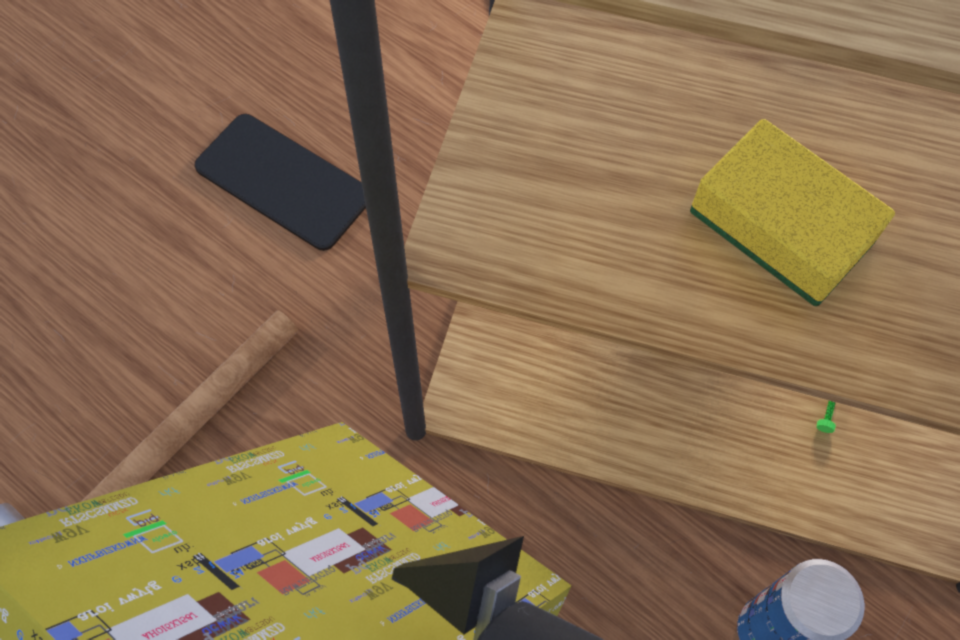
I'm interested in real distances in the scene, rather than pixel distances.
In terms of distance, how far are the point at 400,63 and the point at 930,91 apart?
1.686 ft

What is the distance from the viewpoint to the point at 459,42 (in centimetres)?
103.1

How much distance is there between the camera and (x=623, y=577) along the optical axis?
814 millimetres

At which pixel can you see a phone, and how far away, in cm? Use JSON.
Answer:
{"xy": [283, 181], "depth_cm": 95.3}

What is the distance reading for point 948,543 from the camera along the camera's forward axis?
818 millimetres

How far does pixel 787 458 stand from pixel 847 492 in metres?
0.052

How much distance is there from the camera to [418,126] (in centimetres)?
98.9

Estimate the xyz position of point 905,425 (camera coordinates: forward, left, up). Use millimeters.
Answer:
(858, -346, -86)

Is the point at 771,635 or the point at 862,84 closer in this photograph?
the point at 862,84

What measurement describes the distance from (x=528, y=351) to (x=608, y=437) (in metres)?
0.098

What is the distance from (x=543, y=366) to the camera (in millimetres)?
878

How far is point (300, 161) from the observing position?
96.2 centimetres

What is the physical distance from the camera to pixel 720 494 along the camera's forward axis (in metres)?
0.833

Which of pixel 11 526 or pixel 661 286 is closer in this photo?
pixel 11 526

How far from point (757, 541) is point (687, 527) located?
5.5cm

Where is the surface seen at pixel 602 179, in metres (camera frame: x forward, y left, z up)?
(0.642, -0.075, 0.086)

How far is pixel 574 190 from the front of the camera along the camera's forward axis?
0.639 meters

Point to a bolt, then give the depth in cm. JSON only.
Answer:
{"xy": [827, 422], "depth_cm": 84.4}

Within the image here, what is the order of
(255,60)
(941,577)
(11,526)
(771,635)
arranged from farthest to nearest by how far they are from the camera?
(255,60)
(941,577)
(771,635)
(11,526)
